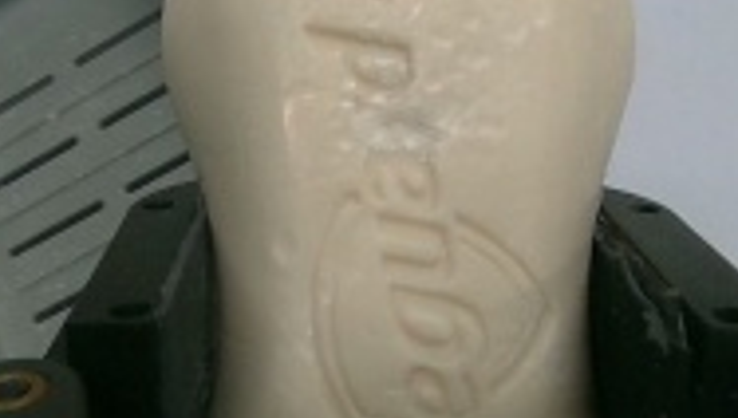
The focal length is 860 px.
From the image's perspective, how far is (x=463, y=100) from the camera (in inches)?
3.11

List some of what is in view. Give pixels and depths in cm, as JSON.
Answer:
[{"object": "grey slotted soap dish", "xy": [5, 151], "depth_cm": 17.7}]

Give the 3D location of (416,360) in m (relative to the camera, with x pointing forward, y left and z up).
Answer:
(0.076, -0.004, -0.014)

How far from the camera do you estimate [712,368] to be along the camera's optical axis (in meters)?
0.067

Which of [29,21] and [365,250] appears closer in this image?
[365,250]

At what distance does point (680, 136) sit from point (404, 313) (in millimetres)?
173

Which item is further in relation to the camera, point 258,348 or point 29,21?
point 29,21

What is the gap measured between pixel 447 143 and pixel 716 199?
0.167 m

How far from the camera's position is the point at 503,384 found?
77mm

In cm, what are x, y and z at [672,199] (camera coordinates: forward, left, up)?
(22.3, -7.8, 0.2)

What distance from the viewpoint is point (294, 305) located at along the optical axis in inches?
3.04

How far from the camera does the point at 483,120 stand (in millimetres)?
79

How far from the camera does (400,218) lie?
3.06 inches

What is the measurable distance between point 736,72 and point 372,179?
187 mm

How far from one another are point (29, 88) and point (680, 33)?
0.545 ft

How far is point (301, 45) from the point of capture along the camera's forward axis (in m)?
0.079

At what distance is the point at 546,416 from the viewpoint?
78mm
